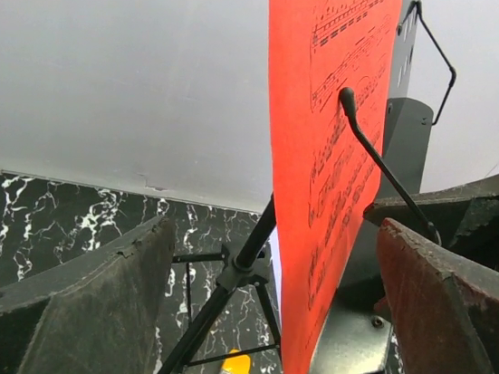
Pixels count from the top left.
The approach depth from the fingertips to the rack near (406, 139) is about 8.0 in.
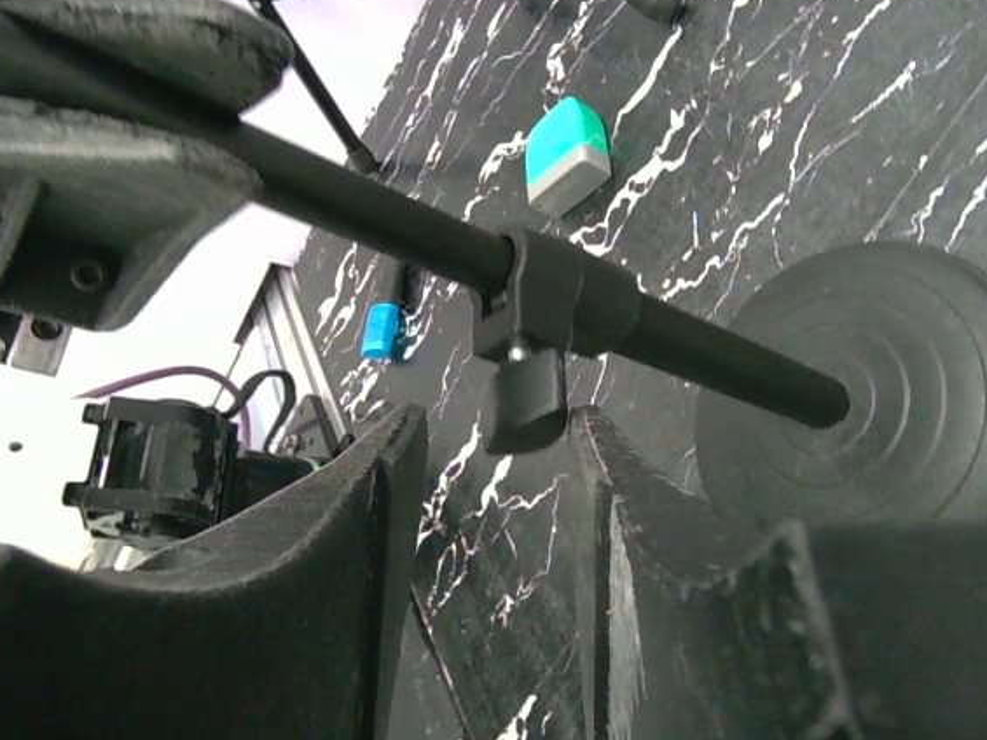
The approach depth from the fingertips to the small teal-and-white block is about 8.8 in.
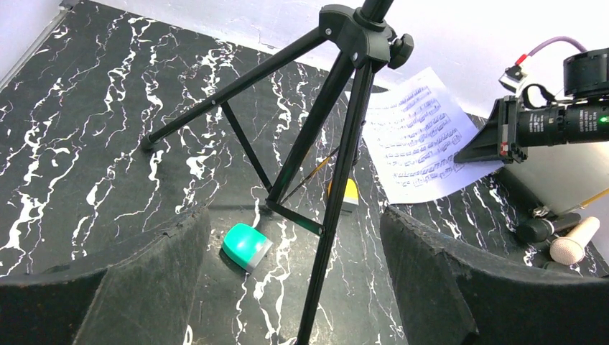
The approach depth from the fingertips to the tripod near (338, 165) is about 3.6 in.
